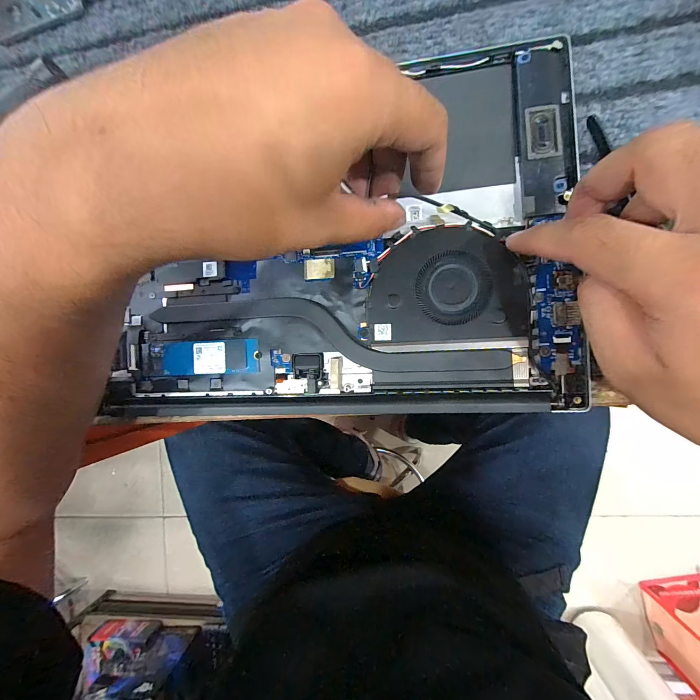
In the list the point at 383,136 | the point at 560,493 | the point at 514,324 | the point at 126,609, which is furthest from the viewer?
the point at 126,609

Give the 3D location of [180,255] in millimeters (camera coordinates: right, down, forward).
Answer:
(-54, -30, 100)

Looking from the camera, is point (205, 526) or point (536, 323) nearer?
point (536, 323)

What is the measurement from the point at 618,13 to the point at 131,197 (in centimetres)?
28.4

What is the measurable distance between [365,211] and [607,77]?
7.15 inches

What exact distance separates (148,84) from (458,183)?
0.16m

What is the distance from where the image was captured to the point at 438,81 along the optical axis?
187 mm

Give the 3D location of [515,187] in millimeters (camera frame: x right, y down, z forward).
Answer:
(96, -94, 182)

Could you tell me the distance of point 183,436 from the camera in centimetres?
44.2

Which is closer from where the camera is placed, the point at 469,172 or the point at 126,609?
the point at 469,172

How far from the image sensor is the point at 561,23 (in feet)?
0.61

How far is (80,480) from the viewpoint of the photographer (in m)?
1.02

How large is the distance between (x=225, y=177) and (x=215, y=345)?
13.5 centimetres

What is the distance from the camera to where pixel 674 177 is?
0.356 feet

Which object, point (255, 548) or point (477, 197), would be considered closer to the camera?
point (477, 197)

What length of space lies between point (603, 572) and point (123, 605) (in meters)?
1.54

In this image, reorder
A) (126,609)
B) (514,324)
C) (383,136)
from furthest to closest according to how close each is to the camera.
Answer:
(126,609)
(514,324)
(383,136)

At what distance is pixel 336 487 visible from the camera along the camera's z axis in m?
0.47

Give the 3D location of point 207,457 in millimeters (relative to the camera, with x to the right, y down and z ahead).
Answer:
(-197, 148, 431)

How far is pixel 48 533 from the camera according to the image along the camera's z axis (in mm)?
192

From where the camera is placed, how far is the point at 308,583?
384 mm

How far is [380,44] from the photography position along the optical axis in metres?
0.20

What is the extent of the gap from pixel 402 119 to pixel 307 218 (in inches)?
1.75
